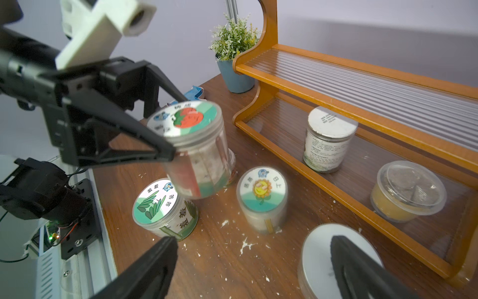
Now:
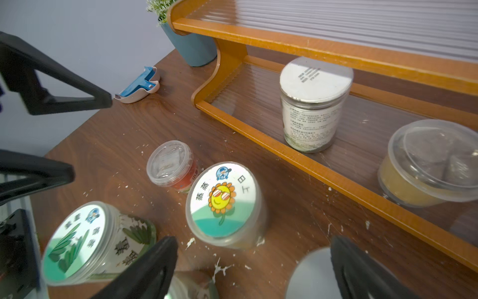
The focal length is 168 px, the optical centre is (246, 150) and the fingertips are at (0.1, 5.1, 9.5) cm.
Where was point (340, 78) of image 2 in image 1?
[349, 124]
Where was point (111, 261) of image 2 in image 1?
[176, 220]
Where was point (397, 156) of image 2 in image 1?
[382, 181]
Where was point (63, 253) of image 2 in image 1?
[148, 207]
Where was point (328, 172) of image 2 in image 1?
[334, 188]
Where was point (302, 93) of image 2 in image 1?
[323, 130]
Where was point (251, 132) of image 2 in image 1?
[278, 150]
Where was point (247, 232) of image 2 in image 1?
[276, 214]
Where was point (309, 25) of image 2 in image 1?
[331, 88]
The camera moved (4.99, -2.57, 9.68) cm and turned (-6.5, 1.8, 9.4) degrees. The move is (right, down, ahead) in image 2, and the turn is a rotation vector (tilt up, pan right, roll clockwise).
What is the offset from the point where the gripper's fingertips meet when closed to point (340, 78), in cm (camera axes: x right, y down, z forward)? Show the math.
Match in image 1: (349, 124)
Lens distortion: small, but non-square pixels can throw off triangulation
Estimated depth ≈ 19.4 cm
Right of the camera ≈ 10.9 cm
Down from the camera ≈ -7.8 cm
From the fingertips = (right, down, depth) - fingertips = (10.9, -7.8, 19.4) - (0.1, 5.1, 9.5) = (10.8, -12.9, 9.9) cm
Would closing now pinch that exact spot? no
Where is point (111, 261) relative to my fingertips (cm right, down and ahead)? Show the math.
Match in image 1: (176, 220)
Lens distortion: small
With the camera's turn undone = (176, 220) rotated by (6.5, -1.8, -9.4) degrees = (183, 210)
Parallax in x = 183 - 111 = 72 px
Pixels from centre = 183 - 246 = -63 px
Depth = (focal length × move right - pixels from centre × move ahead) / parallax = (168 × 4.99 - (-63) × 9.68) / 72 = (838.32 - (-609.84)) / 72 = 1448.16 / 72 = 20.1 cm
Right of the camera ≈ -16.3 cm
Down from the camera ≈ 12.4 cm
From the fingertips = (right, down, depth) - fingertips = (-16.3, 12.4, 20.1) - (0.1, 5.1, 9.5) = (-16.4, 7.3, 10.6) cm
Would closing now pinch that exact spot? no
